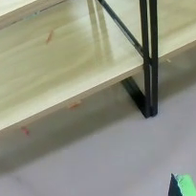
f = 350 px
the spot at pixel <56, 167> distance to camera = 607 mm.
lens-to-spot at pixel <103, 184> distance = 580 mm.
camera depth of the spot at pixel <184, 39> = 518 mm.
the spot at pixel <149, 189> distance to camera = 565 mm.
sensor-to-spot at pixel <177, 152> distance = 593 mm.
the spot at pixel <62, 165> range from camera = 608 mm.
